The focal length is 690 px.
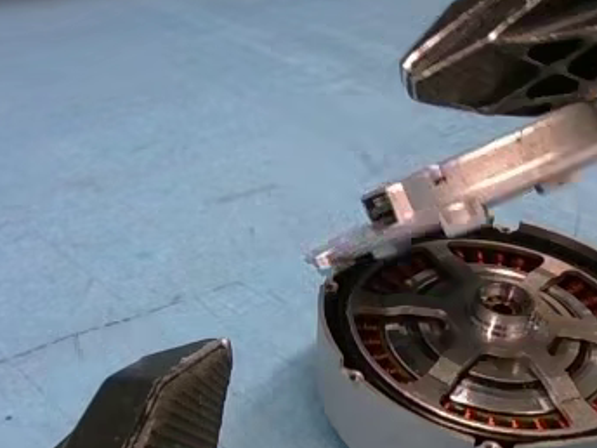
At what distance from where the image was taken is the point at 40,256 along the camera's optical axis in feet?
0.760

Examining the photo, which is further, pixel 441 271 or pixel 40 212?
pixel 40 212

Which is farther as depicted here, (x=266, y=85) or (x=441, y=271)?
(x=266, y=85)

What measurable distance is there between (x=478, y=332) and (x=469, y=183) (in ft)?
0.153

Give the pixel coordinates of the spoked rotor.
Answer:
(497, 332)

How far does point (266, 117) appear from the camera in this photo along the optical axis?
1.101 ft

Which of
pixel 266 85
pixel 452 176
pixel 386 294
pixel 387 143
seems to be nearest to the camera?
pixel 452 176

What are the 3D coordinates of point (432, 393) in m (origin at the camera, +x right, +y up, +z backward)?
(0.030, -0.037, -0.146)

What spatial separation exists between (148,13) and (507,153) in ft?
1.240

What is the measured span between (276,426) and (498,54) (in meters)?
0.104

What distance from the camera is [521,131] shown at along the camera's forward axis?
0.134 meters

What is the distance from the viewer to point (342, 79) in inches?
15.27

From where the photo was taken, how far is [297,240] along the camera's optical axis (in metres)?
0.246

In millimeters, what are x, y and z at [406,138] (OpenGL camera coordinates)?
(52, 40, -325)

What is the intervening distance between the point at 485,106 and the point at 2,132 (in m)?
0.236

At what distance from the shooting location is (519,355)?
0.159m

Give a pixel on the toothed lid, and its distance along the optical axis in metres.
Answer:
(521,165), 0.132 metres

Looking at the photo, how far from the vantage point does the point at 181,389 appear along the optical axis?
8.5cm

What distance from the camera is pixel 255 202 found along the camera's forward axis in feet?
0.877
